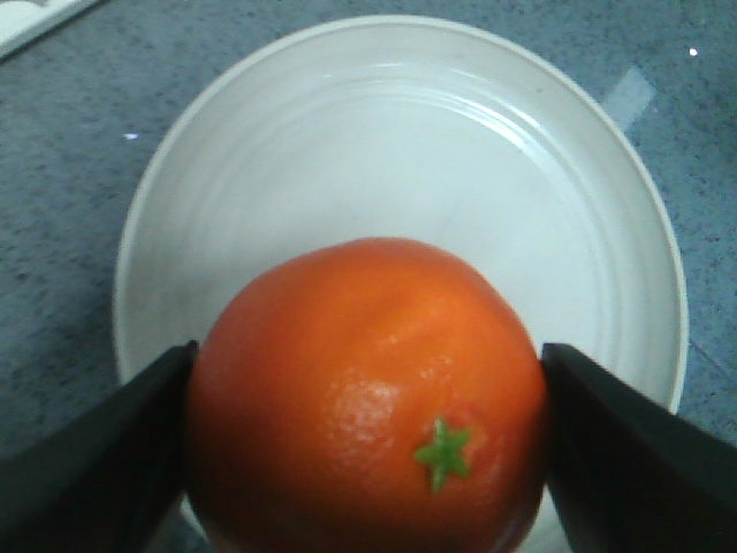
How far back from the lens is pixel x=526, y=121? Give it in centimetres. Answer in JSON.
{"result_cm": 23.3}
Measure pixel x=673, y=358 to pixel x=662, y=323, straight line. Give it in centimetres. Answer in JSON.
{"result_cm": 1.4}
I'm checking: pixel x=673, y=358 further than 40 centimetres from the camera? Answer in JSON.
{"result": false}
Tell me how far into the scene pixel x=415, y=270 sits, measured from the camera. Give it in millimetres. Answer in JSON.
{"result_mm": 95}
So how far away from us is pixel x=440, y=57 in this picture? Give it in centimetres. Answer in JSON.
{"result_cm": 22.0}
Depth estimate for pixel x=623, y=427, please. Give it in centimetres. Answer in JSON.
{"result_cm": 8.0}
